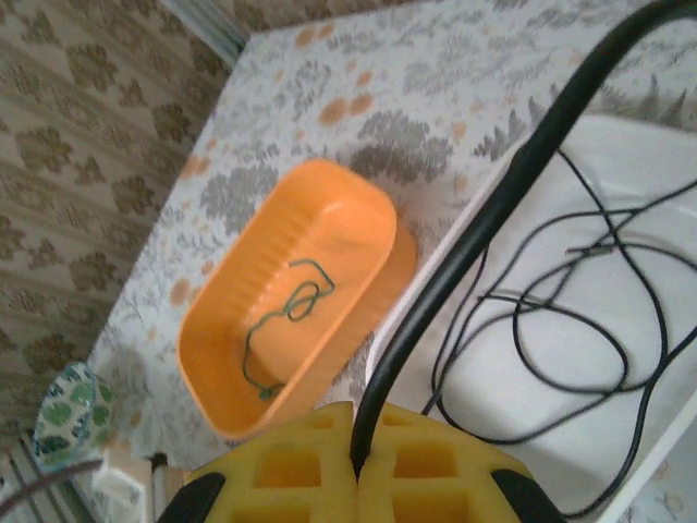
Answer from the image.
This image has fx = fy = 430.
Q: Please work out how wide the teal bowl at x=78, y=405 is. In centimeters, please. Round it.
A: 12
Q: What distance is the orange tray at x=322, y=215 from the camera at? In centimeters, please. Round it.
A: 45
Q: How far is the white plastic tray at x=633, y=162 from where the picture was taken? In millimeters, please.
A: 274
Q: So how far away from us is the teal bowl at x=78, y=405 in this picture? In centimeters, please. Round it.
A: 55
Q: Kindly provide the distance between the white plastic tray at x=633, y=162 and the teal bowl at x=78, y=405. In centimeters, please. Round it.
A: 66
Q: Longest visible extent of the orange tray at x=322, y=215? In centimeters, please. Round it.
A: 24
